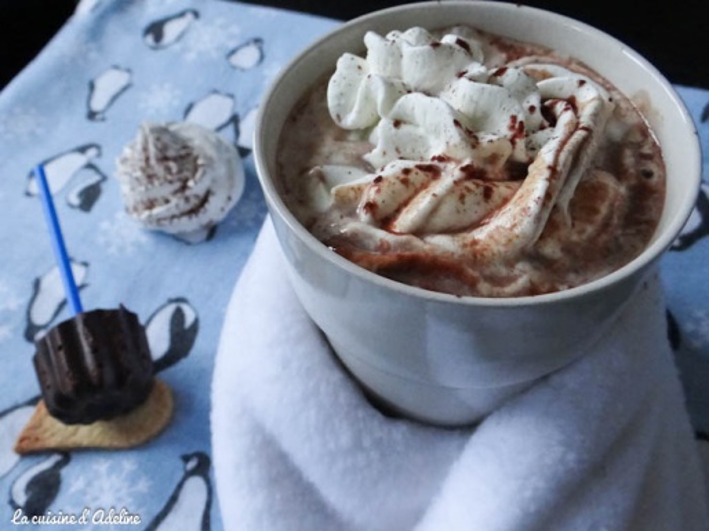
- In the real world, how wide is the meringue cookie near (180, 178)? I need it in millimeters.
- About 38 mm.
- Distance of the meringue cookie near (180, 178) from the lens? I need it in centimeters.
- About 39.7 cm.
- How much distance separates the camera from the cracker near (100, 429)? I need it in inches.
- Approximately 13.9 in.
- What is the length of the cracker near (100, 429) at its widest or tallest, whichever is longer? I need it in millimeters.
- I'd guess 43 mm.
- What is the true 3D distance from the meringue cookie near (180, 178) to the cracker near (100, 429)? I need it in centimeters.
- Just about 8.4 cm.
